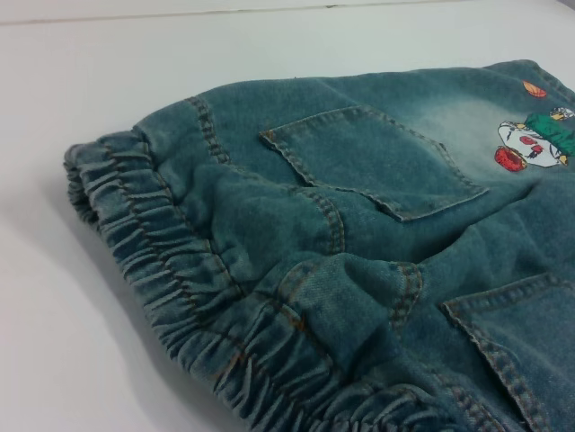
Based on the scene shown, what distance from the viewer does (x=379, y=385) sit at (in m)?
0.224

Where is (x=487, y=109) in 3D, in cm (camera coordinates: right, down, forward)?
(18.5, -9.8, 49.5)

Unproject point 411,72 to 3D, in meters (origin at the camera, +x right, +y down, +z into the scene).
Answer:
(0.115, -0.130, 0.488)

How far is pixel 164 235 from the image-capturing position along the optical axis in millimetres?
260

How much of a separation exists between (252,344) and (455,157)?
0.848ft

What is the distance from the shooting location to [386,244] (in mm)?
290

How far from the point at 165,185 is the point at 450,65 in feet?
1.248

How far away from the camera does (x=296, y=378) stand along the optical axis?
216 millimetres

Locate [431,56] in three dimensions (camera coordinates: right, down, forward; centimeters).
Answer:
(15.0, -16.2, 55.0)

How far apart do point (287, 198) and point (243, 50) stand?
198mm

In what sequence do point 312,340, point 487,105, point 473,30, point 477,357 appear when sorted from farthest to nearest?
point 473,30 > point 487,105 > point 477,357 > point 312,340

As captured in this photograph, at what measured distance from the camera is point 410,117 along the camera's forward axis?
1.425 ft

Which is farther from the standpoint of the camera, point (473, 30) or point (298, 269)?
point (473, 30)

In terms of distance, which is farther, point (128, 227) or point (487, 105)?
point (487, 105)

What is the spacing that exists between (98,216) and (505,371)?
20.7 cm

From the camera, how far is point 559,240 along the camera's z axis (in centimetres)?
33.7

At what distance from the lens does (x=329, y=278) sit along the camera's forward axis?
0.804 ft

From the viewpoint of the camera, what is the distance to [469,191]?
1.153 feet

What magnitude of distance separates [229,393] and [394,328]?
0.084 meters

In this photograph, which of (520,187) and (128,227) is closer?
(128,227)

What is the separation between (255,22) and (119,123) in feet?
0.669

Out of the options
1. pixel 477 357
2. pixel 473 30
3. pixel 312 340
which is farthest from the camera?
pixel 473 30

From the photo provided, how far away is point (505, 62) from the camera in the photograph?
23.31 inches
